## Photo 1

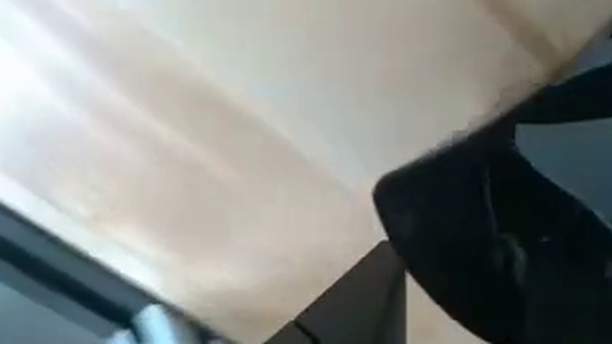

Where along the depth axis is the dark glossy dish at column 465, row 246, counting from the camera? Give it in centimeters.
12.2 centimeters
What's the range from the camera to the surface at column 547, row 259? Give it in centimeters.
9.3 centimeters
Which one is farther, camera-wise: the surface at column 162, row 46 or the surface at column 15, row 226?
the surface at column 15, row 226
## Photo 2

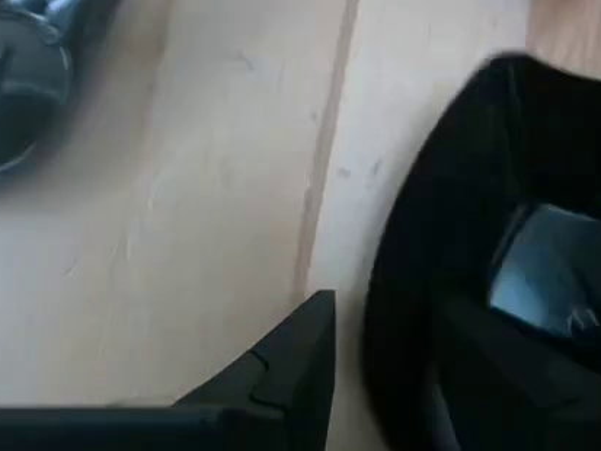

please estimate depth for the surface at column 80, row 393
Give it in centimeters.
11.0 centimeters
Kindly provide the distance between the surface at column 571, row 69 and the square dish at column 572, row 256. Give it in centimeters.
4.8 centimeters
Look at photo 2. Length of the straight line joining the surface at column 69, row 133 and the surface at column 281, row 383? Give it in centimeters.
8.5 centimeters
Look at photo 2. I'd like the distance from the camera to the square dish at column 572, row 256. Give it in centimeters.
10.2 centimeters
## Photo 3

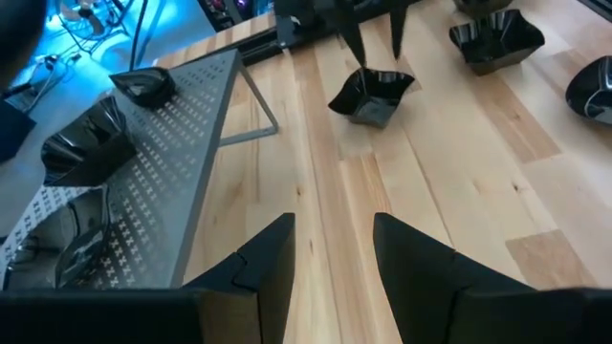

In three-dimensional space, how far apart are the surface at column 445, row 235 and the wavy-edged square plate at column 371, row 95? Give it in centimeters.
21.4 centimeters
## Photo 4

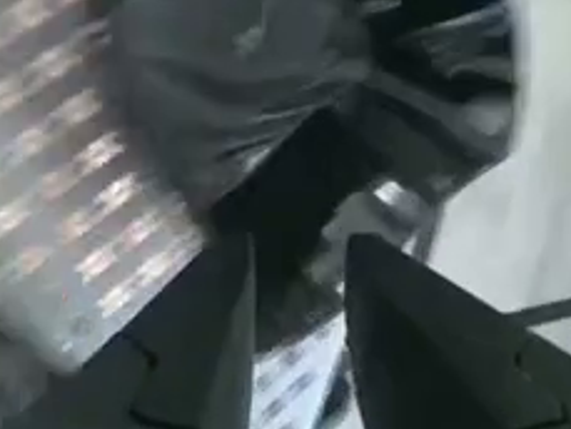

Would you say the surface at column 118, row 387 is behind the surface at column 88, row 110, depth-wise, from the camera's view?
nope
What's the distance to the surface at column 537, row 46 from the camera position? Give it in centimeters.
194.4 centimeters
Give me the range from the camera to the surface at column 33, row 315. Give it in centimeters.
32.5 centimeters
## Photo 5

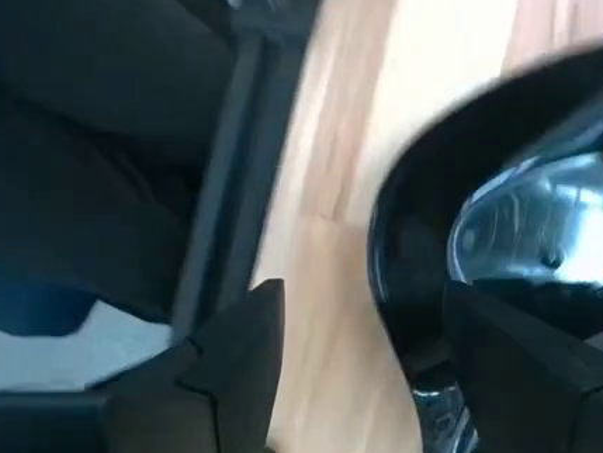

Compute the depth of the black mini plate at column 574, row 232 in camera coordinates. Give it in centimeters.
10.3 centimeters
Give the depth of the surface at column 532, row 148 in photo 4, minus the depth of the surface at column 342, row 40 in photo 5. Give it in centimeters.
194.8 centimeters
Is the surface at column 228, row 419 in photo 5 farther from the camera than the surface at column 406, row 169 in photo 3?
nope
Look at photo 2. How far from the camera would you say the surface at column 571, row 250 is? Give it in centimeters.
10.3 centimeters
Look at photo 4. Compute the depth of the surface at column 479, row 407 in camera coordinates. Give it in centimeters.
6.7 centimeters
